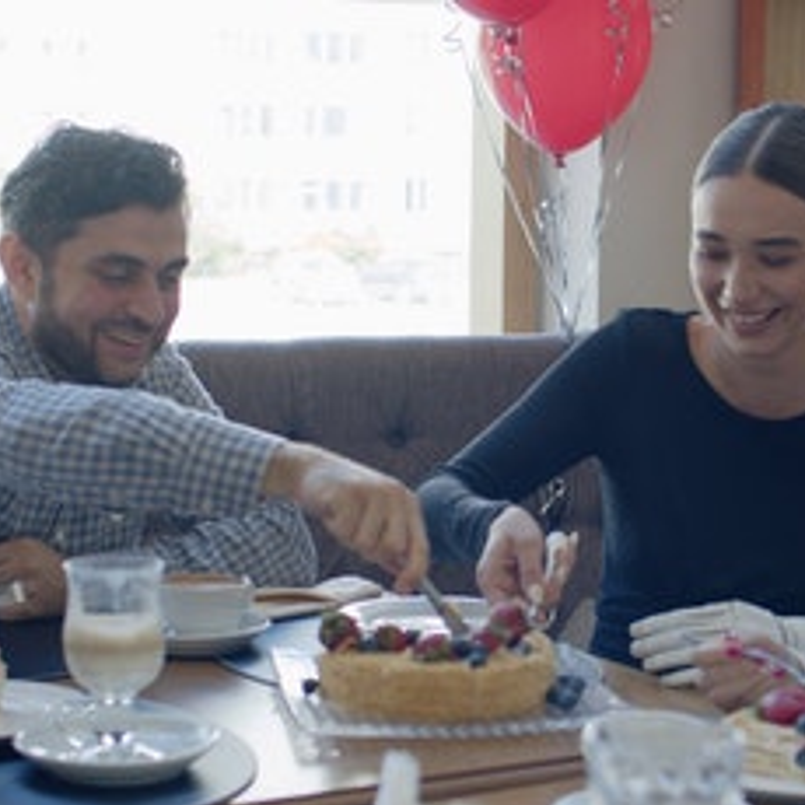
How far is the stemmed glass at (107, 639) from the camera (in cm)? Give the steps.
Edges: (113, 552), (113, 708)
Actual span ≈ 12.8 cm
Span in pixels = 708 − 552 = 156 px
Focal length ≈ 2040 px
Distance = focal length × actual span ÷ span in pixels = 2040 × 12.8 ÷ 156 = 167.4 cm
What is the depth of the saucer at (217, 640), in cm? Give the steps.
Edges: (165, 651), (271, 625)
Actual span ≈ 11.2 cm
Span in pixels = √((271 − 165)² + (651 − 625)²) = 109 px
Distance = focal length × actual span ÷ span in pixels = 2040 × 11.2 ÷ 109 = 209.6 cm
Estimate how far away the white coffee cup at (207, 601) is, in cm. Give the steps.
Edges: (162, 605), (254, 605)
Actual span ≈ 9.6 cm
Span in pixels = 254 − 162 = 92 px
Distance = focal length × actual span ÷ span in pixels = 2040 × 9.6 ÷ 92 = 212.9 cm
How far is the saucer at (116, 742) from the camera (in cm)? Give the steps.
Edges: (12, 743), (216, 743)
Actual span ≈ 16.4 cm
Span in pixels = 216 − 12 = 204 px
Distance = focal length × actual span ÷ span in pixels = 2040 × 16.4 ÷ 204 = 164.0 cm
